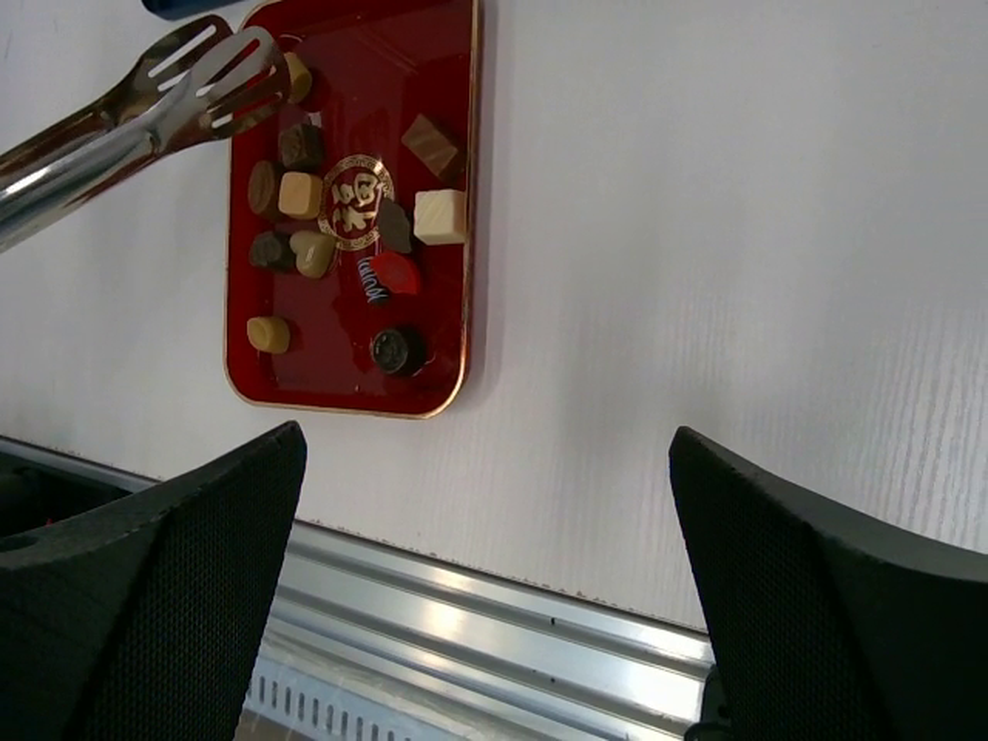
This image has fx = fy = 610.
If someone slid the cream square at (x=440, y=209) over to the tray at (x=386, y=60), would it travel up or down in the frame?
up

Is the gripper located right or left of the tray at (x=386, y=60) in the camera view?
right

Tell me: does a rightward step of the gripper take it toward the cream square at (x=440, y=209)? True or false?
false

